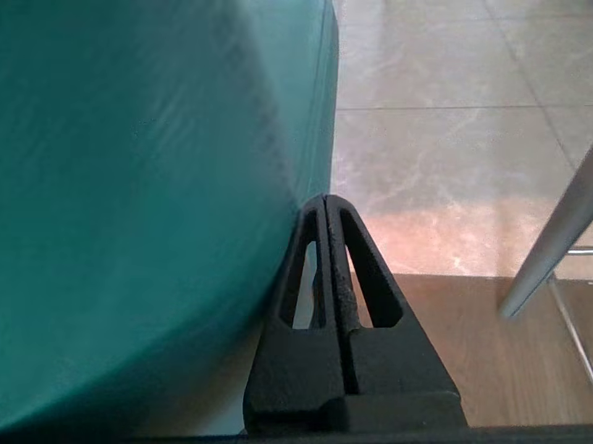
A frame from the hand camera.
1. What's the depth of pixel x=375, y=151 in this frame (cm)? Number only.
110.1
2. What's the depth of pixel x=474, y=205 in this frame (cm)? Number only.
94.8
3. What's the depth of pixel x=579, y=192 in this frame (cm)? Number only.
51.5
4. What's the depth of pixel x=518, y=211 in this frame (cm)? Number only.
92.7
5. What's the depth of pixel x=490, y=357 in this frame (cm)? Number only.
71.3
